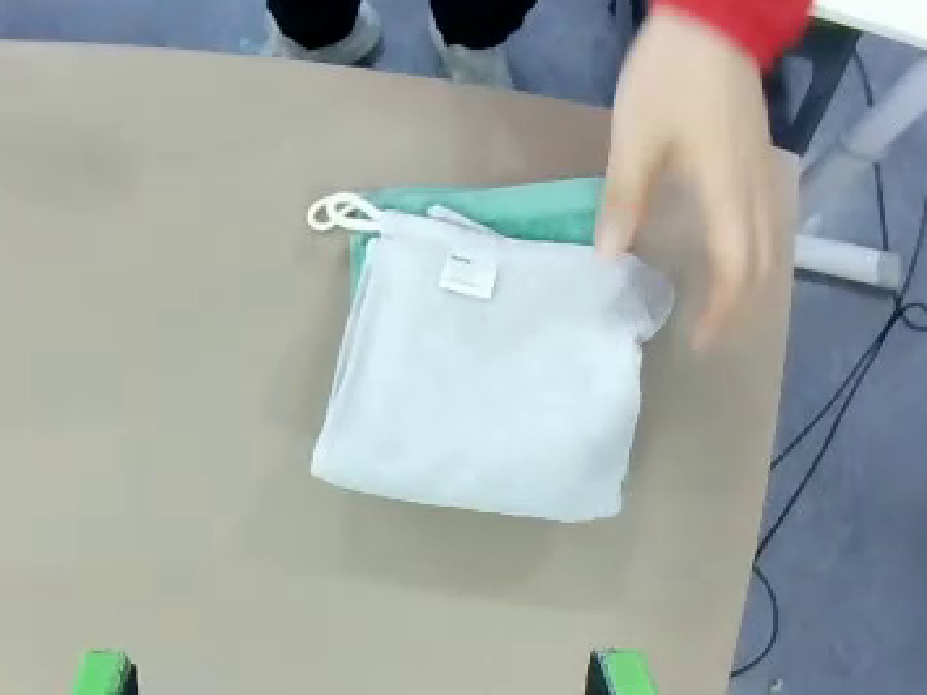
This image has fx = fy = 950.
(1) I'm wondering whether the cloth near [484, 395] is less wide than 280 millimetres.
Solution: yep
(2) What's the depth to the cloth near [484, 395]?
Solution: about 0.510 metres
